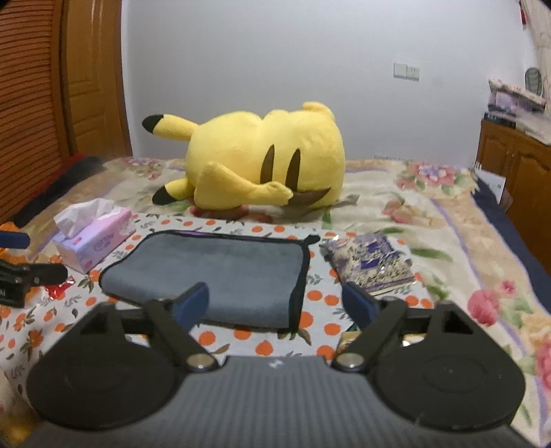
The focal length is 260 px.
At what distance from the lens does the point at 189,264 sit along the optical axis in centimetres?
37.5

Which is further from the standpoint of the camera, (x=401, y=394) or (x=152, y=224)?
(x=152, y=224)

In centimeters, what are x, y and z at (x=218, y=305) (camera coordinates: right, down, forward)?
(-7.1, 9.6, 29.5)

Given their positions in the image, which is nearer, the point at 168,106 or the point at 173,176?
the point at 173,176

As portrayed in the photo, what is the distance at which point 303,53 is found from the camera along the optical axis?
4.174 feet

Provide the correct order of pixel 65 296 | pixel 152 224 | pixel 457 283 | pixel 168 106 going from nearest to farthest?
1. pixel 65 296
2. pixel 457 283
3. pixel 152 224
4. pixel 168 106

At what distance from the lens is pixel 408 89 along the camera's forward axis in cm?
124.4

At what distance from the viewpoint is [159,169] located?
2.847 ft

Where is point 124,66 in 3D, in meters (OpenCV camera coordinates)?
(-1.167, -1.221, 1.405)

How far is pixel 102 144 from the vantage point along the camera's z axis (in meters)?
1.430

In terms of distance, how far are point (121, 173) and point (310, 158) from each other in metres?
0.710

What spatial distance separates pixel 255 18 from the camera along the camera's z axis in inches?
46.62

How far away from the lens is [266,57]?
131.7cm

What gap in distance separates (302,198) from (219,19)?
1.498 metres

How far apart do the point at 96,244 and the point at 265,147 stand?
39.7cm

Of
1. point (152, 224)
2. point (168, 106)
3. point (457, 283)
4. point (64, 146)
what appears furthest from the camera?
point (168, 106)

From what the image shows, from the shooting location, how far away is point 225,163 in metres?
0.532

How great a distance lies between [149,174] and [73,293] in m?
0.611

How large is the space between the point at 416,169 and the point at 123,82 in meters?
2.008

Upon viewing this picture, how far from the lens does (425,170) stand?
30.12 inches

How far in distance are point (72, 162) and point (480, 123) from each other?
2.250 m

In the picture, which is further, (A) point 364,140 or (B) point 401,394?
(A) point 364,140

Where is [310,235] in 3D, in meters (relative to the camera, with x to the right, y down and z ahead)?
(0.061, 0.016, 0.455)
